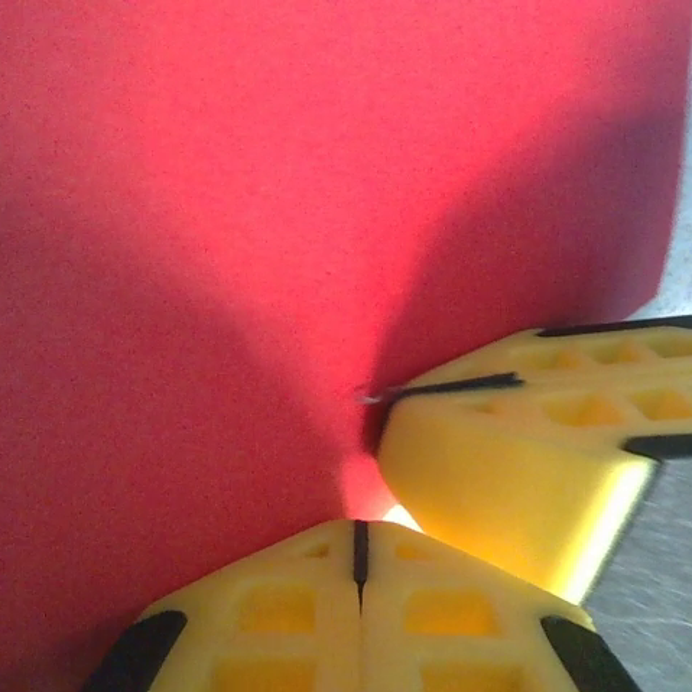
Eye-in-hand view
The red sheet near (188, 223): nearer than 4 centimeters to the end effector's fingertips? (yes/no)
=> no
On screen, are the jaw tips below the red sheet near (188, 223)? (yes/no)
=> yes
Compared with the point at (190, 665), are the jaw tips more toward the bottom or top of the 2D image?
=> top
